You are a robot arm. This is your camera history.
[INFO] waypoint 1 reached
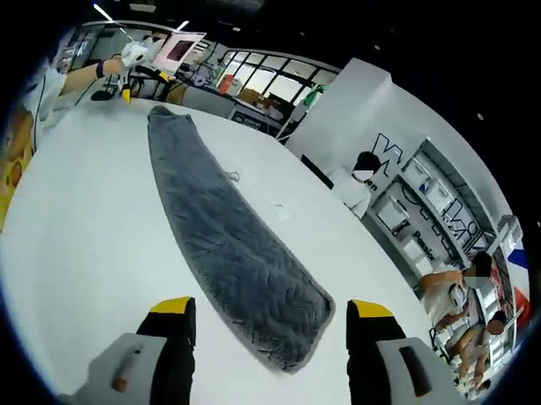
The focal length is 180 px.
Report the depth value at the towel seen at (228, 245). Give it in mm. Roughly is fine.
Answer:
About 236 mm.
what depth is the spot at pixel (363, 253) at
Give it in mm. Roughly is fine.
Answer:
About 564 mm.
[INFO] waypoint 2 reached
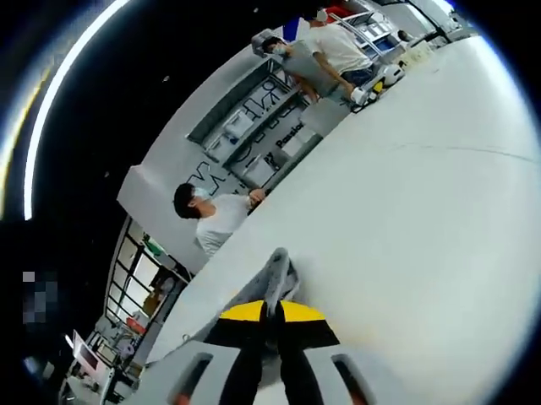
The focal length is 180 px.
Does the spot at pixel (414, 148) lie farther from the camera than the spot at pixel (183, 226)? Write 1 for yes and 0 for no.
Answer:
0
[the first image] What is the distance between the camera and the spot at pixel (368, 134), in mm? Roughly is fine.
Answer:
About 2010 mm.
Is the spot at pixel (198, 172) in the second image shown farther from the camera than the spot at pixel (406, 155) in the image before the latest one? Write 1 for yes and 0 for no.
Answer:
1
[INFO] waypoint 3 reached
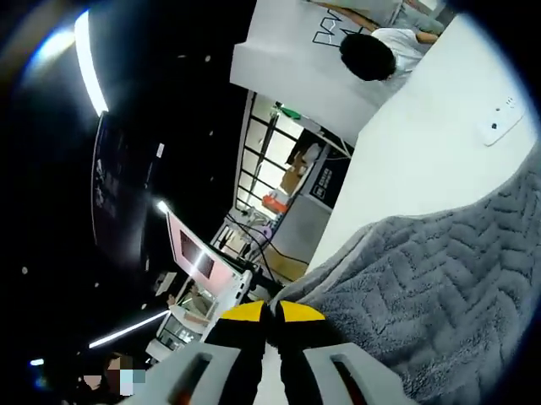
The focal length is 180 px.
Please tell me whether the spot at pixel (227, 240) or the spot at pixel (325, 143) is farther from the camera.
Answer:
The spot at pixel (227, 240).
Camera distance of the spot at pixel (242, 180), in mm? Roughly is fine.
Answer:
About 5400 mm.
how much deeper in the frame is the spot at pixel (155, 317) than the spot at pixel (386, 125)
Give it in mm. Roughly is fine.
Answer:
About 3654 mm.
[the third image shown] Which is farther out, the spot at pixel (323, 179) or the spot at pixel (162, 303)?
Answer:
The spot at pixel (162, 303).
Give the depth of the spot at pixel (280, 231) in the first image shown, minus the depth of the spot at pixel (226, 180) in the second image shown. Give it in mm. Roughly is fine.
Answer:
-2036 mm.
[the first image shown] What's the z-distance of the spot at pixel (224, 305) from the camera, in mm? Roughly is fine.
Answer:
About 178 mm.
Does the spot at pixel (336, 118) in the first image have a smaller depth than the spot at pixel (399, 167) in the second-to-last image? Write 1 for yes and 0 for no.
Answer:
0
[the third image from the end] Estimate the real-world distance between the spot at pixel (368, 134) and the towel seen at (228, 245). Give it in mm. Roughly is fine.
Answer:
About 2546 mm.
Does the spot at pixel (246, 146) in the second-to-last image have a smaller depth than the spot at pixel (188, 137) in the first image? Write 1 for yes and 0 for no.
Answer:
0
